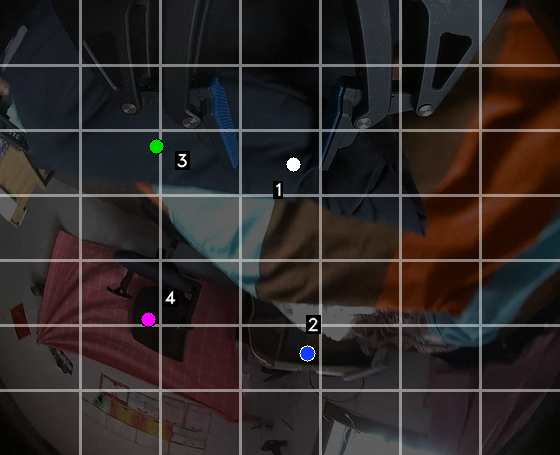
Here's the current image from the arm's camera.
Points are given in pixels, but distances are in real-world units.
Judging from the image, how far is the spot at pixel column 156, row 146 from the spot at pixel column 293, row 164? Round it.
About 10 centimetres.
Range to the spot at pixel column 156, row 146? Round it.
About 13 centimetres.
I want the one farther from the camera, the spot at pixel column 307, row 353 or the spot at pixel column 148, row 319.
The spot at pixel column 148, row 319.
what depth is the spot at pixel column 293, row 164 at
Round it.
About 13 centimetres.
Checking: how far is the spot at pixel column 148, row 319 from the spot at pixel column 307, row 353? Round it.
About 116 centimetres.
